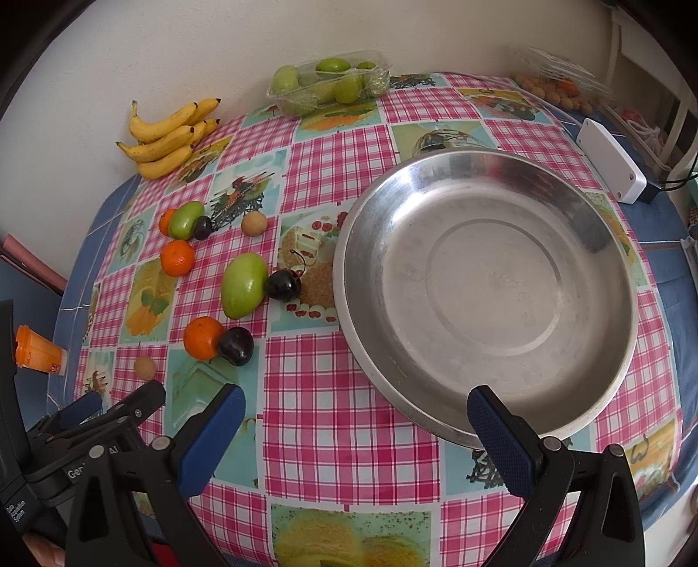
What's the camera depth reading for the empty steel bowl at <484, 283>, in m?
Around 0.184 m.
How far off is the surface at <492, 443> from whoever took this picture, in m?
Around 0.078 m.
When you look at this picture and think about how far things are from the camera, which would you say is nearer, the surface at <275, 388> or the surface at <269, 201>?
The surface at <275, 388>.
